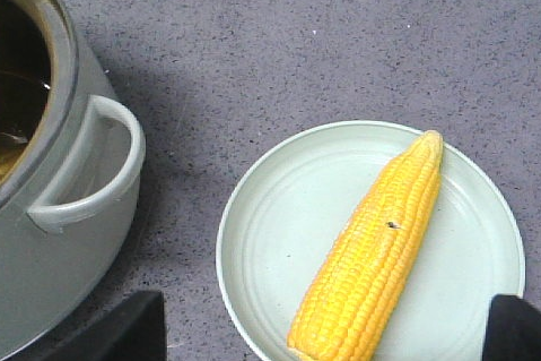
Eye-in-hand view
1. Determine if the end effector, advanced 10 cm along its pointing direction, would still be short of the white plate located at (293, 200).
Yes.
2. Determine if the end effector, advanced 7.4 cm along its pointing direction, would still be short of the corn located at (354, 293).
Yes.
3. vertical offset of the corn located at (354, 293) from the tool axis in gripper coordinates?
For the arm to point straight at the corn located at (354, 293), its up/down shift in the gripper's own frame is 9.6 cm down.
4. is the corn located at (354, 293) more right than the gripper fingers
Yes.
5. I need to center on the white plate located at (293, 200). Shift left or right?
Left for the white plate located at (293, 200).
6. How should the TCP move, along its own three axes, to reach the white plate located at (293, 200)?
Shift 2.3 cm left, 7.5 cm down and 26.3 cm forward.
